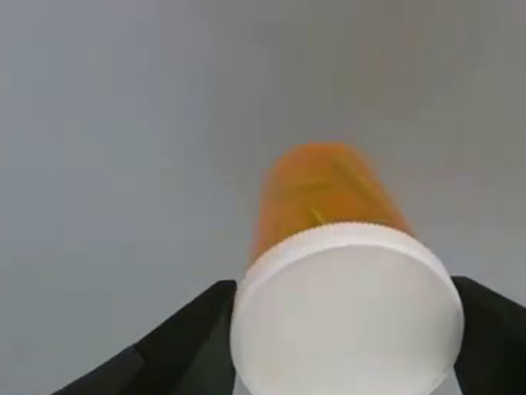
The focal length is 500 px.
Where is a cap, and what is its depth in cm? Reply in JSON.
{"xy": [346, 336], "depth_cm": 9.2}
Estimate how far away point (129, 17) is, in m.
0.17
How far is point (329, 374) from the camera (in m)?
0.10
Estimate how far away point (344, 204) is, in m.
0.13
